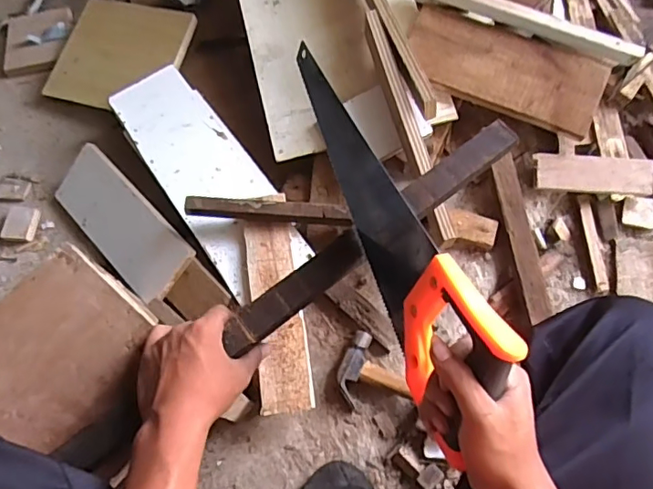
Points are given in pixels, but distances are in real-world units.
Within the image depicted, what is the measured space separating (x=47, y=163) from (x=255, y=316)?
57.4cm

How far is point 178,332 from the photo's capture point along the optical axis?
1.531ft

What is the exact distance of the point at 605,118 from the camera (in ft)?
2.66

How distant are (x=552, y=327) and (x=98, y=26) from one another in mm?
858

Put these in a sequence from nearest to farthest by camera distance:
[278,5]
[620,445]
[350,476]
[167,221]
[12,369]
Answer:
[620,445] → [12,369] → [350,476] → [167,221] → [278,5]

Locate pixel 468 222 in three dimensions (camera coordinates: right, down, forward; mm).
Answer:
(200, -32, 759)

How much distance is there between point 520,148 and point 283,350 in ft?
1.51

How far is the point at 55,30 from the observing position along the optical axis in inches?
37.93

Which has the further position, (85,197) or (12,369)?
(85,197)

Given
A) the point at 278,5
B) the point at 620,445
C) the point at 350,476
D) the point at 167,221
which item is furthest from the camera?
the point at 278,5

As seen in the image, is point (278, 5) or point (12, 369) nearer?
point (12, 369)

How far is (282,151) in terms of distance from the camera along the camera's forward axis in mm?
786

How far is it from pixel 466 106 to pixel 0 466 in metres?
0.72

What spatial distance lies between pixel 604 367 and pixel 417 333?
0.16 metres

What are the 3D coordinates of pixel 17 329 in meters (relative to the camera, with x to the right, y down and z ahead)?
(-0.308, 0.085, 0.537)

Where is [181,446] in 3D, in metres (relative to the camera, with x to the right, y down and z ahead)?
(-0.107, 0.149, 0.396)

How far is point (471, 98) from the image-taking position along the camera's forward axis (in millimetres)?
780

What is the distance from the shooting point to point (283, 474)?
664mm

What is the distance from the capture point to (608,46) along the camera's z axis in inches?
30.23

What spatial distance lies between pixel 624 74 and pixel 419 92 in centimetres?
33.5

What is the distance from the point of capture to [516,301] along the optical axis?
28.95 inches

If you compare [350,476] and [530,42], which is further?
[530,42]

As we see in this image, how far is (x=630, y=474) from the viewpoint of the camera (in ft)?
1.34
